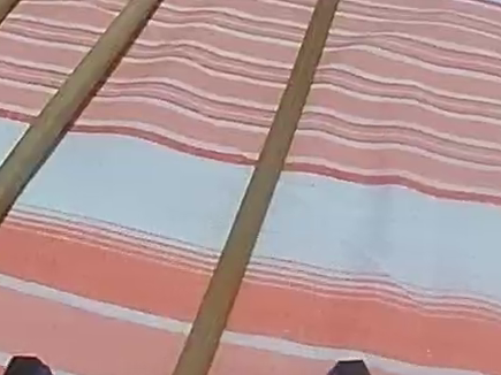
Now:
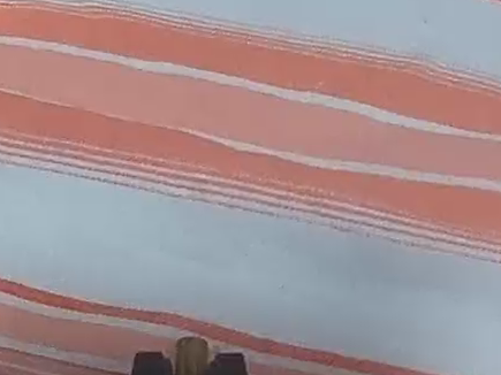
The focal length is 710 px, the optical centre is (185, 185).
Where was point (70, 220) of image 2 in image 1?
out of view
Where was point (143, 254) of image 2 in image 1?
out of view
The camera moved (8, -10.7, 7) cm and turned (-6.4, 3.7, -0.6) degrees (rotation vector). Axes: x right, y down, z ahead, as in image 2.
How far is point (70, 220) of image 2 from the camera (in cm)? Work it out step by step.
Same point in image 1: out of view, so can't triangulate
Depth ≈ 14.2 cm
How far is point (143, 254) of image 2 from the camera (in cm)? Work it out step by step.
Same point in image 1: out of view, so can't triangulate
Depth ≈ 13.8 cm
